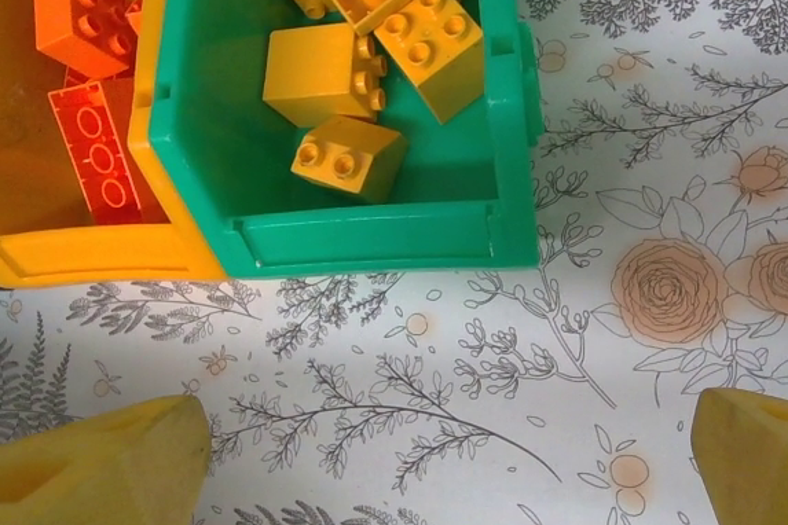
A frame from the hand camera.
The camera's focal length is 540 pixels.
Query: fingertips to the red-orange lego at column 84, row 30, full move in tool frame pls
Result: Left 15.5 cm, up 4.6 cm, forward 17.3 cm.
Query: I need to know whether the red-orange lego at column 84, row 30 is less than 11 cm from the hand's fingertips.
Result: No.
